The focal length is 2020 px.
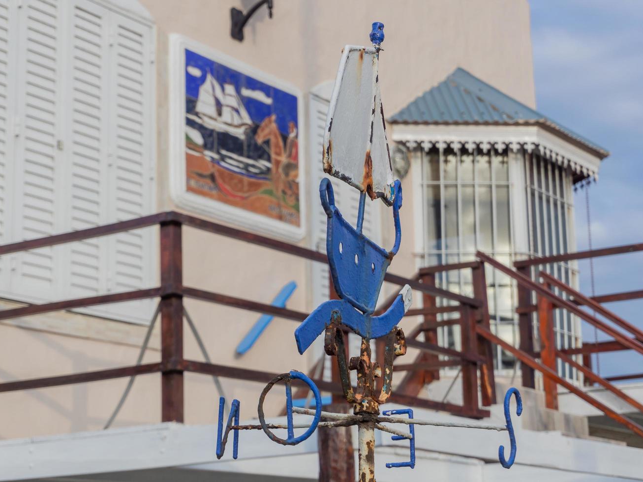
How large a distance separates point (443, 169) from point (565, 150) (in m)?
1.22

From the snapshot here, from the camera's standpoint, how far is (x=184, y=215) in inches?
375

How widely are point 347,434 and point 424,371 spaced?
5.88 m

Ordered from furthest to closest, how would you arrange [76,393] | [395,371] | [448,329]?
1. [448,329]
2. [395,371]
3. [76,393]

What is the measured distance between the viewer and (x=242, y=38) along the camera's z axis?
52.5ft

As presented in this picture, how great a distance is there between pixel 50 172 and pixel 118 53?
1479 mm

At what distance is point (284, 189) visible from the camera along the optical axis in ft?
52.9

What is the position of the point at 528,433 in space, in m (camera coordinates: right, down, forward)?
(1.20, 1.12, 11.72)

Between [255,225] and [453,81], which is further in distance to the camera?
[453,81]

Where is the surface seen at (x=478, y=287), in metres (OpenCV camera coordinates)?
(1.07, 0.31, 13.66)

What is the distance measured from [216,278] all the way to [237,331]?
0.51m

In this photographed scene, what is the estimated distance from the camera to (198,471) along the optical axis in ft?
30.5

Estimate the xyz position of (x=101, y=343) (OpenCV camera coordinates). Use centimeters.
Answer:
(-144, 67, 1320)

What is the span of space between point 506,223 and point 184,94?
499 cm

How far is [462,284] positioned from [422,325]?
3612 millimetres

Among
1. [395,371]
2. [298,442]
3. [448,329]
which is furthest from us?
[448,329]

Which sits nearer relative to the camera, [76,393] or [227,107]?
[76,393]

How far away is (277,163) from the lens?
16054mm

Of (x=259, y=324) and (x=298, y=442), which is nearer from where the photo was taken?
(x=298, y=442)

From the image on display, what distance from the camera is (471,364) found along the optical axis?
1210cm

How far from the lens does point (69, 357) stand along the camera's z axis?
12774 millimetres

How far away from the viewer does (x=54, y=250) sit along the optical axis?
12.8 metres

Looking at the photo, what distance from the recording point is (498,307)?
18570mm
